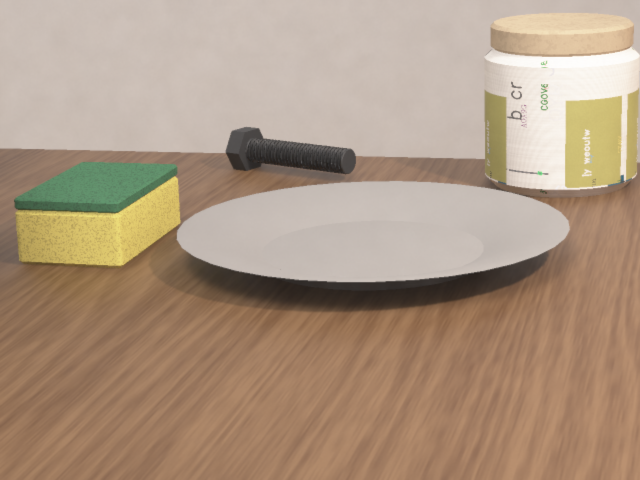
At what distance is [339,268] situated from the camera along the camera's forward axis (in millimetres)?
752

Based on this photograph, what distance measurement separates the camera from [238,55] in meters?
3.477

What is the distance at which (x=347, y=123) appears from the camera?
3.537 meters

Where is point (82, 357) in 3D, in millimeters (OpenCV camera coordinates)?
(-99, 49, 651)

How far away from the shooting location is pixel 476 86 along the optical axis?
3.539m

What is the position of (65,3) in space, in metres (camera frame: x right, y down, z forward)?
(-0.556, -0.516, 3.417)

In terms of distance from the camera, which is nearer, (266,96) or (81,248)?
(81,248)

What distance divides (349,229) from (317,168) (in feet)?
0.448

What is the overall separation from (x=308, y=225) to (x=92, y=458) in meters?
0.304

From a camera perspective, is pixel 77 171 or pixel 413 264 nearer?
pixel 413 264

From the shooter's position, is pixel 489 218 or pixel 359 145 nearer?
pixel 489 218

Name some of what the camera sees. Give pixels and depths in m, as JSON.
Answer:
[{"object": "bolt", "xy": [284, 154], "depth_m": 0.963}, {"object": "plate", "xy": [373, 233], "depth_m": 0.813}]

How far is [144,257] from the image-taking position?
0.797 metres

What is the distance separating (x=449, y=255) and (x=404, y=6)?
2.764 metres

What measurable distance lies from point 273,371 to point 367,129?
2936 mm

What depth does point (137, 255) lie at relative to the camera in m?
0.800

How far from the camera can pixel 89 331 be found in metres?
0.684

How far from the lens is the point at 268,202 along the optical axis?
845 mm
